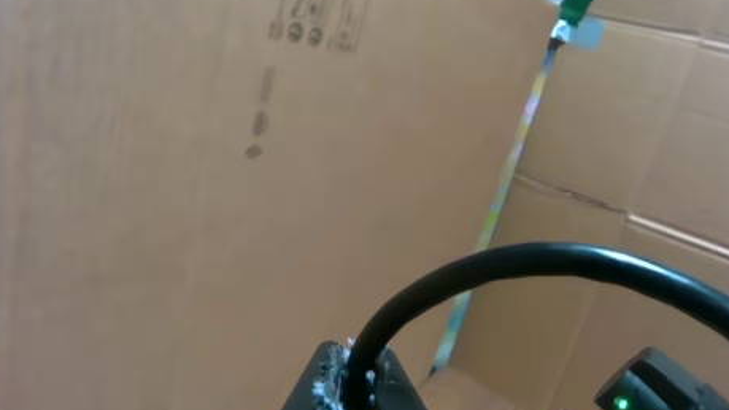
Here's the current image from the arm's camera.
[INFO] point (x=558, y=112) camera distance (cm): 94.0
[INFO] point (x=374, y=270) farther than point (x=310, y=272) by (cm): 11.7
[INFO] camera-to-point (x=709, y=121) distance (cm): 81.3
[INFO] camera range to point (x=57, y=215) (cm): 30.9
[INFO] distance from camera to point (x=674, y=35) (cm): 82.2
[INFO] depth to point (x=680, y=259) (cm): 86.3
[INFO] 3D distance between point (x=709, y=121) and point (x=374, y=270) (cm): 59.6
